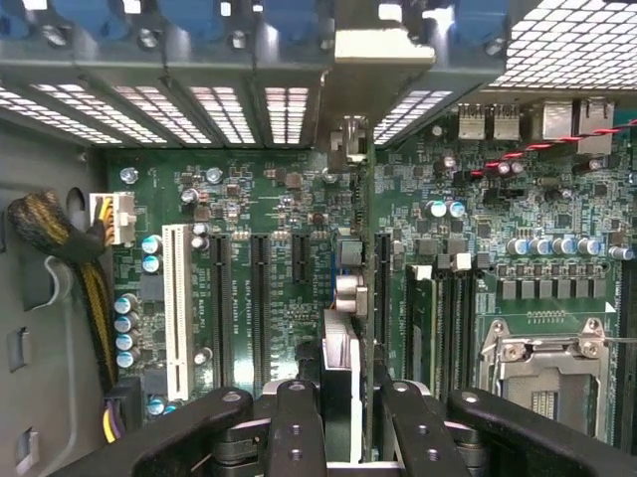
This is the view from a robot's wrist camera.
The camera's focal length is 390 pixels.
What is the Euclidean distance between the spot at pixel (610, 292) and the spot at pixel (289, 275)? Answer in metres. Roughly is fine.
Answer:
0.18 m
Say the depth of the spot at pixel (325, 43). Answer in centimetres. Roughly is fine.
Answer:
9 cm
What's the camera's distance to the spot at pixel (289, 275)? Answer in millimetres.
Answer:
204 mm
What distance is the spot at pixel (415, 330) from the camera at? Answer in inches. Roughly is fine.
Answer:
8 in
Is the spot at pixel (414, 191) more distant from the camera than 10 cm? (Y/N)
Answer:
Y
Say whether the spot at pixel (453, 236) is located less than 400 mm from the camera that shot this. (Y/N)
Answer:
Y
